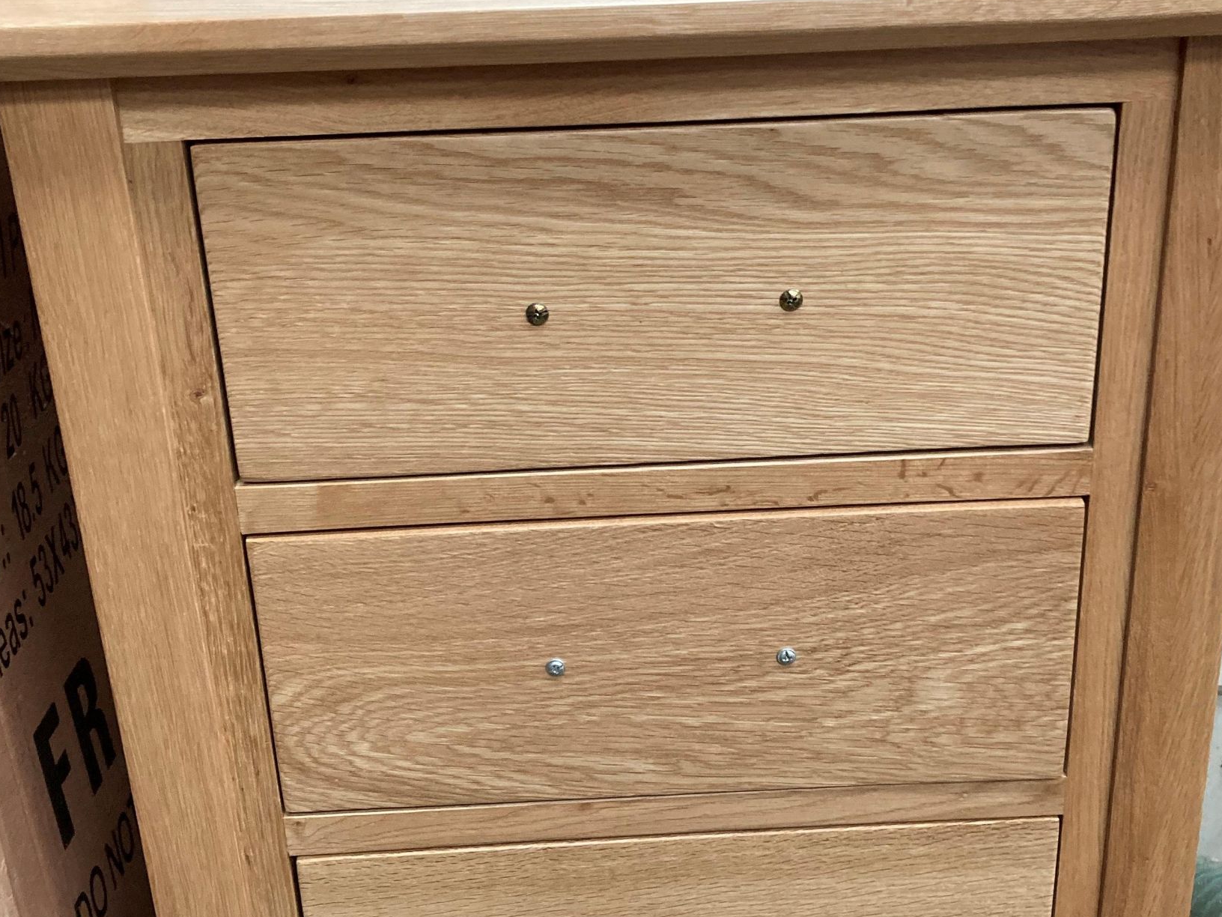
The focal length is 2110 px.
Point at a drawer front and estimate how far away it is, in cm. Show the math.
Position in the image: (654, 288)
Edge pixels: (215, 310), (1100, 274)
Apparent span = sqrt((1100 - 215)^2 + (310 - 274)^2) = 886 px
Real span ≈ 33.0 cm
Depth = focal length * real span / apparent span = 2110 * 33.0 / 886 = 78.6 cm
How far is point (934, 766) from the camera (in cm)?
86.3
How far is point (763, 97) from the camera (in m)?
0.763
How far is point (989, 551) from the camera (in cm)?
82.9
